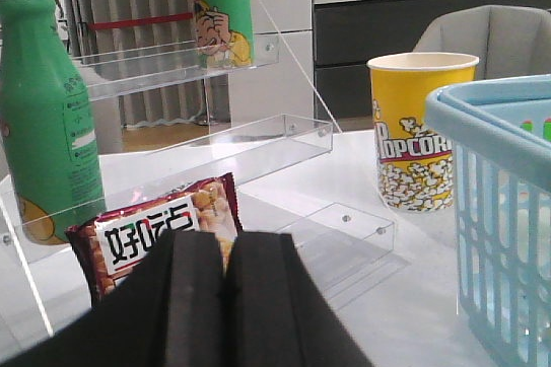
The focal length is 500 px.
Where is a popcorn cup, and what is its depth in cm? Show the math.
Location: (414, 155)
Edge pixels: (423, 52), (423, 211)
Apparent span = 211 - 52 = 159 px
Real span ≈ 19.9 cm
Depth = focal length · real span / apparent span = 500 · 19.9 / 159 = 62.6 cm
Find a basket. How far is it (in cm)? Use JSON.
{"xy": [495, 121], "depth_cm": 29.6}
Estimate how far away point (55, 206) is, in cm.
37.1
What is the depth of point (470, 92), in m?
0.396
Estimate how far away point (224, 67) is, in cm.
54.4
